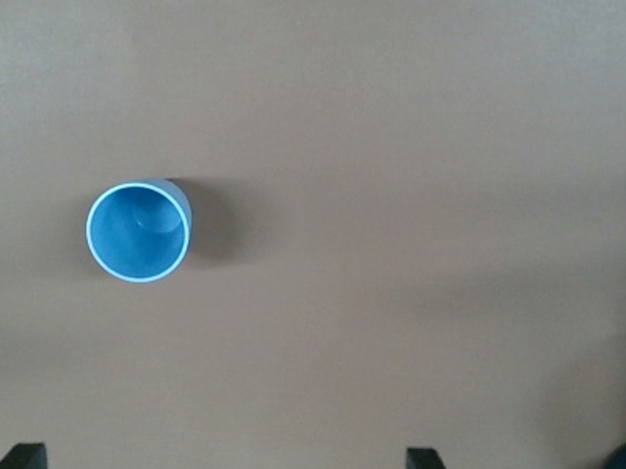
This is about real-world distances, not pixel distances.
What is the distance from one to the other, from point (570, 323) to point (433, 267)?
148 mm

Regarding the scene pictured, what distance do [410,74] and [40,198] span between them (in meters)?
0.360

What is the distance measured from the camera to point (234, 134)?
0.551m

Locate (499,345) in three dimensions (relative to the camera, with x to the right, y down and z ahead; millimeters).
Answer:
(183, 110, 610)

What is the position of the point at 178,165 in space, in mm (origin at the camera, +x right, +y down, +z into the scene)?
(-125, -64, 555)

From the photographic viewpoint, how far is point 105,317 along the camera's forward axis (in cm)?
58.7

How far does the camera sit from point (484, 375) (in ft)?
2.027

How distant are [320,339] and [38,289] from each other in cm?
28.2

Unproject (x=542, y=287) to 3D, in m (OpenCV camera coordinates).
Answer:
(0.219, 0.052, 0.598)

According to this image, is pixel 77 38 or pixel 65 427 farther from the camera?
pixel 65 427

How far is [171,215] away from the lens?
56.1 centimetres

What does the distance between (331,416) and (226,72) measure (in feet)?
1.160

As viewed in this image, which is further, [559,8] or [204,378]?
[204,378]

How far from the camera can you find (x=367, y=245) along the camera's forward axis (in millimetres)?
581

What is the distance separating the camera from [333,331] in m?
0.600

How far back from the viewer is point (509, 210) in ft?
1.899

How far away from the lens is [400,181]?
1.863 feet

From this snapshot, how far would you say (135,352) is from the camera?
0.596 meters

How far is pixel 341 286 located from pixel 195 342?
6.10 inches

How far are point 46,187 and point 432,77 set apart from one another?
0.368 metres

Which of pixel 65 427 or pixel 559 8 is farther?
pixel 65 427
